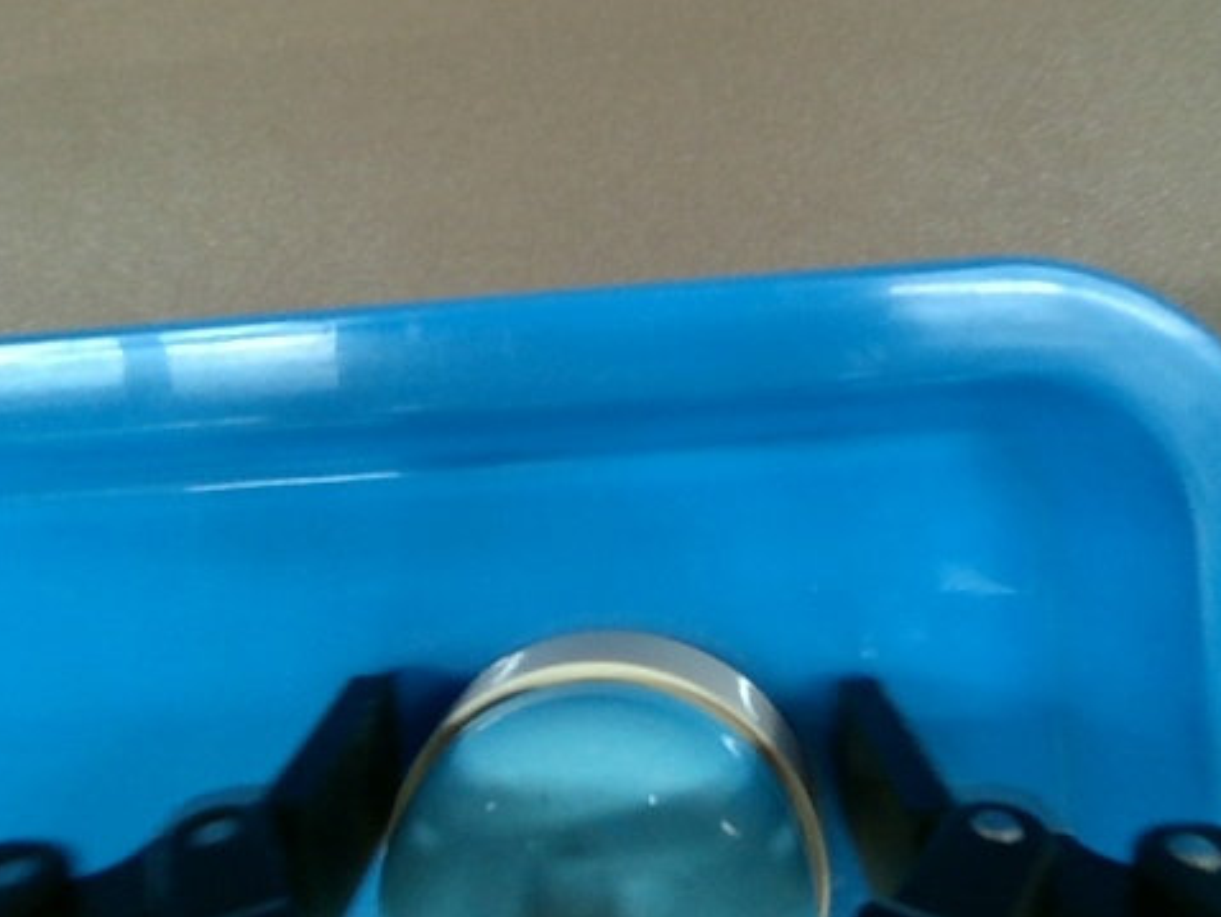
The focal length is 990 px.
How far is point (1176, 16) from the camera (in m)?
0.14
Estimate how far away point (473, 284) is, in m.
0.15
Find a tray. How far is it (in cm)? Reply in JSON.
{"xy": [1084, 499], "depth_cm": 13.6}
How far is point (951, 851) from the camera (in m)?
0.10
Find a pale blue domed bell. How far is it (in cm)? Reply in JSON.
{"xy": [601, 818], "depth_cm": 12.0}
